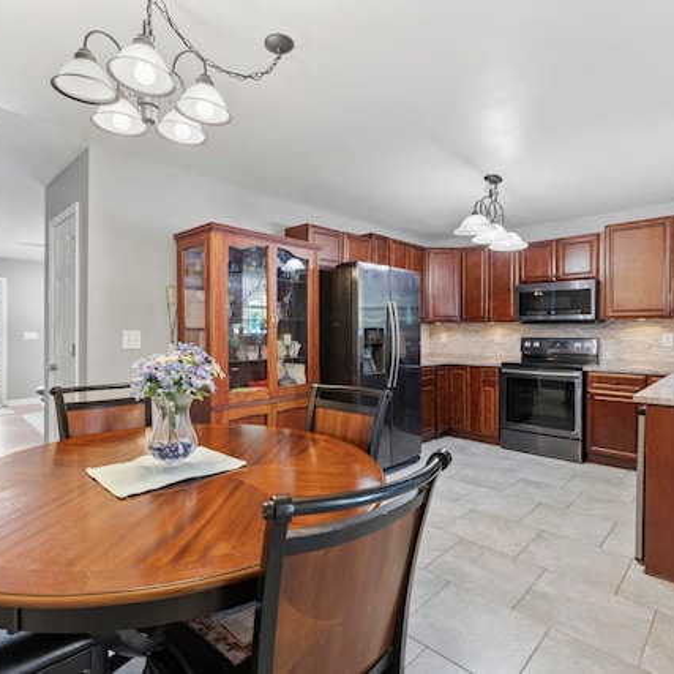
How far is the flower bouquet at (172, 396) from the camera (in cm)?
143.0
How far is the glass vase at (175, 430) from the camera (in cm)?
143.3
